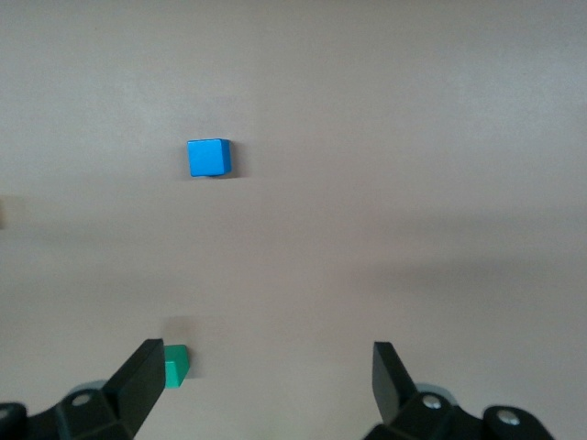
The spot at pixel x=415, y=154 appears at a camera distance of 52.6 cm.
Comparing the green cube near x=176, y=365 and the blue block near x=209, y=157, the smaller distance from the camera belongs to the blue block.
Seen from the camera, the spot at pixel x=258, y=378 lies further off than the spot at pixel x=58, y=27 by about 11.0 cm.
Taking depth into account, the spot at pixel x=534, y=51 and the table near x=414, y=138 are 19.9 cm apart.
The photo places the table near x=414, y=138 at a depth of 52.1 cm.
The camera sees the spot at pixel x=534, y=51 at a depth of 49.2 cm.
